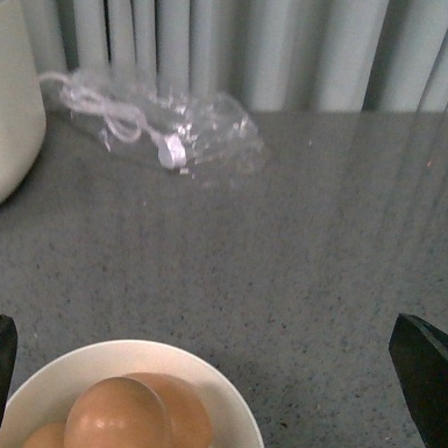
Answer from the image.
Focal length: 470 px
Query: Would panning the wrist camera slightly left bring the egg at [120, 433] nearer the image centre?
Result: yes
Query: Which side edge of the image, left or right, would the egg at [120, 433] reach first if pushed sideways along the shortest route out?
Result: left
